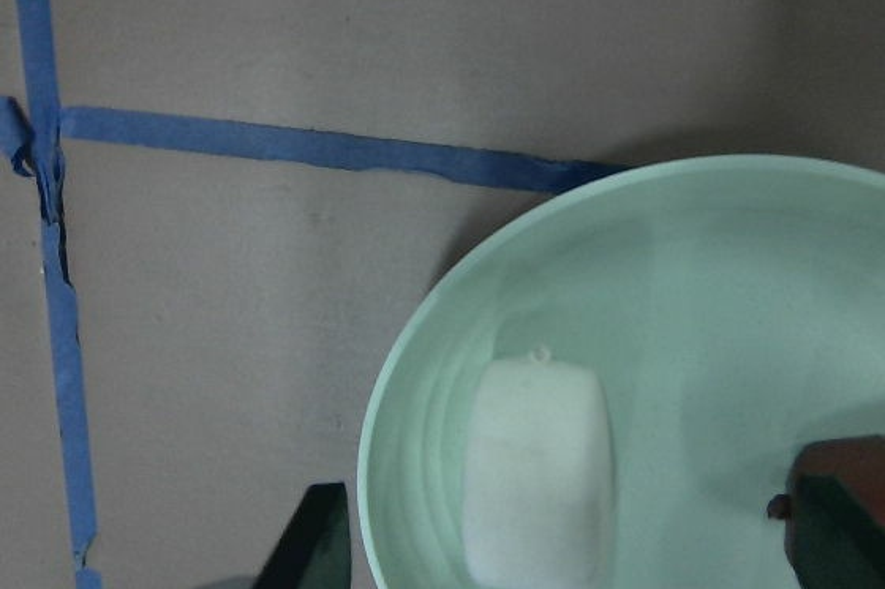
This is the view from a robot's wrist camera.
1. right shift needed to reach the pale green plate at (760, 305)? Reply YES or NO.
YES.
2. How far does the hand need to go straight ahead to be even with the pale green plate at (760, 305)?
Around 4.2 cm.
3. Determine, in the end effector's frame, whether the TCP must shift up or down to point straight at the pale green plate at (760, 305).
Up.
